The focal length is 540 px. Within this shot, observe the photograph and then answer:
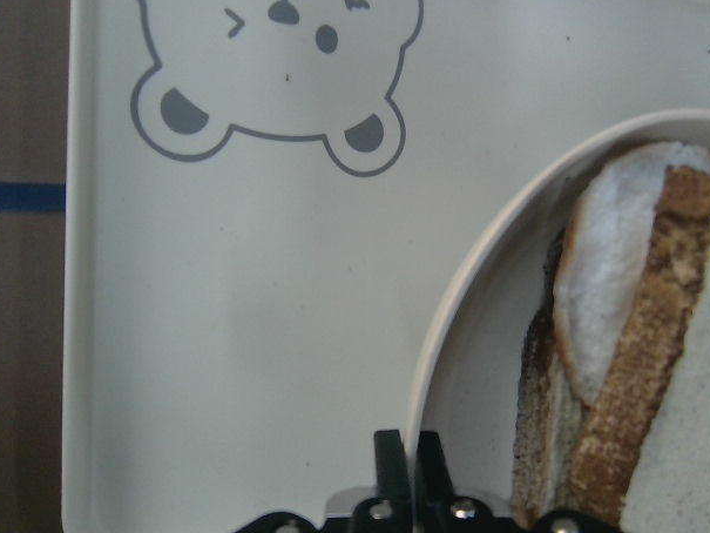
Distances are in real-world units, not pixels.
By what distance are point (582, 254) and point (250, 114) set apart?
0.410 feet

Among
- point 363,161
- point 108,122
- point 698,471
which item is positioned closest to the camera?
point 698,471

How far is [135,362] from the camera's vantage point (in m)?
0.195

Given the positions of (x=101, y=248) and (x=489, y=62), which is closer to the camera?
(x=101, y=248)

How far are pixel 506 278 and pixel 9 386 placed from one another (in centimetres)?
17.1

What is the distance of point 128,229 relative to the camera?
0.193 m

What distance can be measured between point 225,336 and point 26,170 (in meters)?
0.088

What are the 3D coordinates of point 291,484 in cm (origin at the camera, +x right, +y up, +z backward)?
(-2.5, -8.6, -21.6)

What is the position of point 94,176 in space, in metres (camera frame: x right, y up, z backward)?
(-0.090, 0.031, -0.189)

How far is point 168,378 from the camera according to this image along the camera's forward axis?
0.652 feet

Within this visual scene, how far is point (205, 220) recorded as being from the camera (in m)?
0.200

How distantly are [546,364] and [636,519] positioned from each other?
0.051 metres

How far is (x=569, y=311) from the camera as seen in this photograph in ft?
0.498

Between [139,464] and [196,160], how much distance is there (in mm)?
112

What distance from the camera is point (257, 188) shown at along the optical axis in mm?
204

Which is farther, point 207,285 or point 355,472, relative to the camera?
point 355,472

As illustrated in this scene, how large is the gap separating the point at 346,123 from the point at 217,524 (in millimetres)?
161

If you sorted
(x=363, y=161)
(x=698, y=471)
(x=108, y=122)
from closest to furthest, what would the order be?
(x=698, y=471), (x=108, y=122), (x=363, y=161)

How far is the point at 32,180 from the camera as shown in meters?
0.186

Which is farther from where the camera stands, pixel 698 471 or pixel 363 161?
pixel 363 161

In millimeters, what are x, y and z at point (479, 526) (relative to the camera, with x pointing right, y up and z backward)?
(25, -52, -107)

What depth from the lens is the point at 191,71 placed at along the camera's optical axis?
7.70 inches

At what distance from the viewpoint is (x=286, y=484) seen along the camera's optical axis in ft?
0.705
